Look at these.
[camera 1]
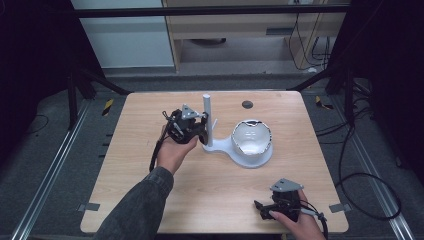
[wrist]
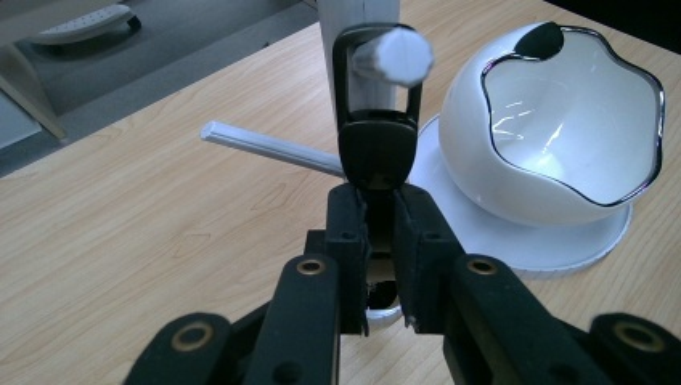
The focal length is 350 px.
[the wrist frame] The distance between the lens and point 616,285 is 23.6 cm.
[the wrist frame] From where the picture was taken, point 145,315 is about 24.5 cm away.
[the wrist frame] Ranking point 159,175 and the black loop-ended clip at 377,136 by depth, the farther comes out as point 159,175.
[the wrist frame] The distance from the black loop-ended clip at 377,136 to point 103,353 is 25.1 cm.
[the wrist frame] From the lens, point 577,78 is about 24.4 cm away.
